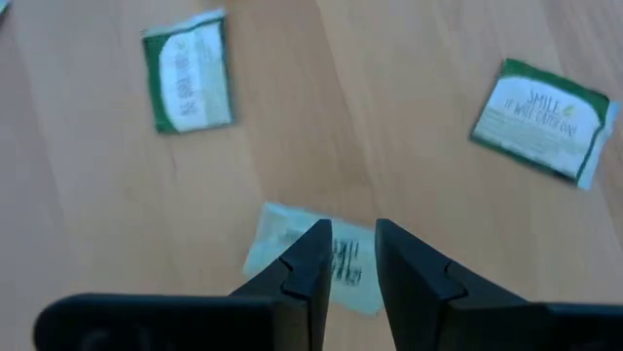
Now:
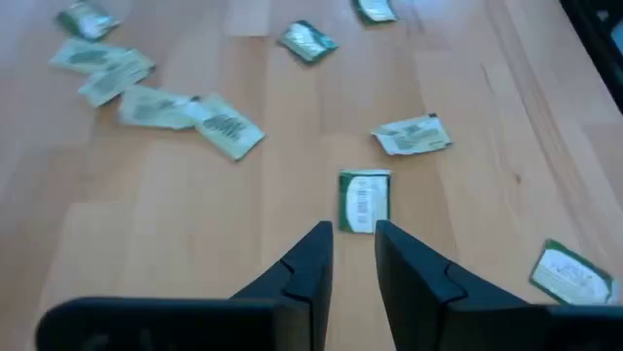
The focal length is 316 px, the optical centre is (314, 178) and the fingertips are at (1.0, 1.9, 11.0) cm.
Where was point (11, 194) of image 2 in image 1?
out of view
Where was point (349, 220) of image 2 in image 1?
[169, 114]
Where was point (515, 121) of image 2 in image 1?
out of view
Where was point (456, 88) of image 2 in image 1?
out of view
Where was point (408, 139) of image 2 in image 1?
out of view
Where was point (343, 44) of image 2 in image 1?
out of view
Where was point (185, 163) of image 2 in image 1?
out of view
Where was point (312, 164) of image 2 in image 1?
[98, 35]
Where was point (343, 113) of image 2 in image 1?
out of view
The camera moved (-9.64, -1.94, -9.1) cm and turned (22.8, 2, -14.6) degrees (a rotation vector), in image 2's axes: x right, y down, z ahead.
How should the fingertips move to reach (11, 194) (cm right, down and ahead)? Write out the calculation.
Match in image 1: out of view, so can't triangulate
Depth by eye ≈ 23.4 cm
Right of the camera ≈ -22.7 cm
Down from the camera ≈ 1.2 cm
From the fingertips = (right, down, depth) − fingertips = (-22.7, 1.2, 23.4) − (1.0, 1.9, 11.0) = (-23.7, -0.7, 12.4) cm
Between the fingers? no
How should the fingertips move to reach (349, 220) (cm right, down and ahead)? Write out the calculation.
Match in image 1: (169, 114)
Lens distortion: small
Corrected for the turn = (169, 114) rotated by (-22.8, -2, 14.6) degrees = (164, 204)
Parallax in x = 164 − 349 = -185 px
Pixels from centre = 164 − 314 = -150 px
Depth = (focal length × move right − pixels from centre × move ahead) ÷ parallax = (316 × (-9.64) − (-150) × (-9.1)) ÷ (-185) = (-3046.24 − 1365) ÷ (-185) = -4411.24 ÷ (-185) = 23.8 cm
Right of the camera = (x − centre x) × depth ÷ focal length = (349 − 314) × 23.8 ÷ 316 = 2.6 cm
Down from the camera = (y − centre y) × depth ÷ focal length = (220 − 178) × 23.8 ÷ 316 = 3.2 cm
From the fingertips = (right, down, depth) − fingertips = (2.6, 3.2, 23.8) − (1.0, 1.9, 11.0) = (1.6, 1.3, 12.8) cm
Between the fingers? no
